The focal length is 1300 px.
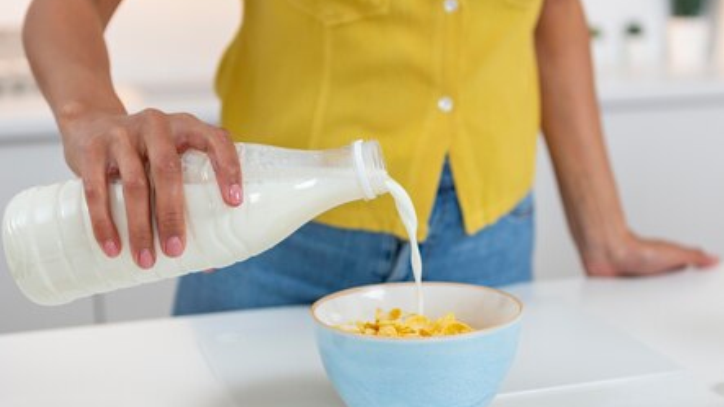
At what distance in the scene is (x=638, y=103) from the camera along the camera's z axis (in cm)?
257

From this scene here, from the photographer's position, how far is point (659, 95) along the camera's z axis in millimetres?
2557

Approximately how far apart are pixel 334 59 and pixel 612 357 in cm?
43

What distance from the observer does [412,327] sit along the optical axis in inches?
35.2

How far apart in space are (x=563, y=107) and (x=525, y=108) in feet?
0.27

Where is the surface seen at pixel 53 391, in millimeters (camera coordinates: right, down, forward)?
(-240, 146, 1029)

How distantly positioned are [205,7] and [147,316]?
0.75 metres

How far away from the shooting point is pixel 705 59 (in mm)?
3040

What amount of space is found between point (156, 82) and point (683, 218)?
3.71 ft

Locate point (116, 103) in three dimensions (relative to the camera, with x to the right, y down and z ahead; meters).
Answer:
(-0.20, -0.08, 1.05)

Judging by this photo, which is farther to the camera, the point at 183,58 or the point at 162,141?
the point at 183,58

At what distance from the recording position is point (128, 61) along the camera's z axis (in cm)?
275

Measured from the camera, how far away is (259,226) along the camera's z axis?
2.83 ft

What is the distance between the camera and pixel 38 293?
0.91 meters

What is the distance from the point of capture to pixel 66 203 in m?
0.87

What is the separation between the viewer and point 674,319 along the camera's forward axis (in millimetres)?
1176

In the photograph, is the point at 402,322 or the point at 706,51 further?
the point at 706,51

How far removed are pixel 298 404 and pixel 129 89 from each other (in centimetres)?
181

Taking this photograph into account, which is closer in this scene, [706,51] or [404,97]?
[404,97]

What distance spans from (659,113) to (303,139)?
1.44 m

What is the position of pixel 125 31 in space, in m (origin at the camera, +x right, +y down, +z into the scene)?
(-0.49, -0.36, 2.74)

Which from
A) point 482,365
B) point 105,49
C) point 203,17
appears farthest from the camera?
point 203,17

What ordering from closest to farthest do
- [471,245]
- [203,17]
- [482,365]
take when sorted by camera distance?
1. [482,365]
2. [471,245]
3. [203,17]
